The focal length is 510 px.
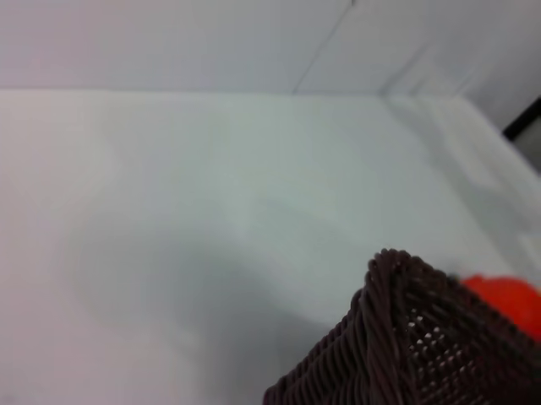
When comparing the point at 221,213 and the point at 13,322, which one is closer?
the point at 13,322

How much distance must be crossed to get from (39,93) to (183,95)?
13.2cm

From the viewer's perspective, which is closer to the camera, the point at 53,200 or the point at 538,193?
the point at 53,200

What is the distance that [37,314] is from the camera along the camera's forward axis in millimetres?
306

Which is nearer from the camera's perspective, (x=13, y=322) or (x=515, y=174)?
(x=13, y=322)

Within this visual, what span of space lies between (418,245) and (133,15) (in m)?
0.339

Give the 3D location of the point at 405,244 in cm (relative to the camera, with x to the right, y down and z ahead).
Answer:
(13.9, 3.9, 51.0)

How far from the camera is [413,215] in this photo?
55.0 centimetres

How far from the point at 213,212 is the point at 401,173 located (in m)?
0.266

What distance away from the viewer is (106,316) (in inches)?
12.75

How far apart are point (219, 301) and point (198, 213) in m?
0.077

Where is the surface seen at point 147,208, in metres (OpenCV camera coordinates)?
(-0.089, 0.003, 0.389)

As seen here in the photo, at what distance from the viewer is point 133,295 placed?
34.1 centimetres

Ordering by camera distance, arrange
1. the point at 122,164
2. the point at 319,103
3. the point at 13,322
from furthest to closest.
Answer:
the point at 319,103 → the point at 122,164 → the point at 13,322

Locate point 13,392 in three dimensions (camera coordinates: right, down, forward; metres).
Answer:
(-0.134, 0.100, 0.276)

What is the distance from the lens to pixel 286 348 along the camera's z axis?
1.211 ft

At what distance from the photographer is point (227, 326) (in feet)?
1.178

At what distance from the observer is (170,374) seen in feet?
1.049

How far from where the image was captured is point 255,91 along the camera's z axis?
0.551 metres

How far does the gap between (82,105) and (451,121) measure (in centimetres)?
52.8

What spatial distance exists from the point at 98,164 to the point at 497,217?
18.75 inches

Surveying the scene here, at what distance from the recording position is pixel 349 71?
0.607m

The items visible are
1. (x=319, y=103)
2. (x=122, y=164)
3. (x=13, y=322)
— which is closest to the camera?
(x=13, y=322)
